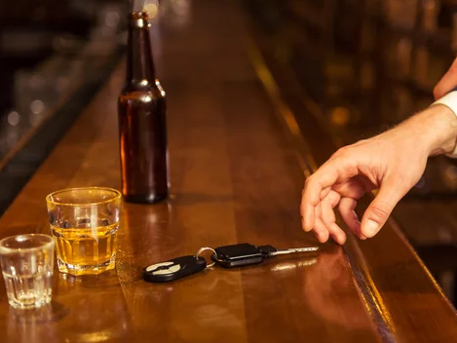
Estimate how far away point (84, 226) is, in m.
1.044
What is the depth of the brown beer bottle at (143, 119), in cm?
134.0
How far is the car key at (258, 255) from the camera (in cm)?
106.2
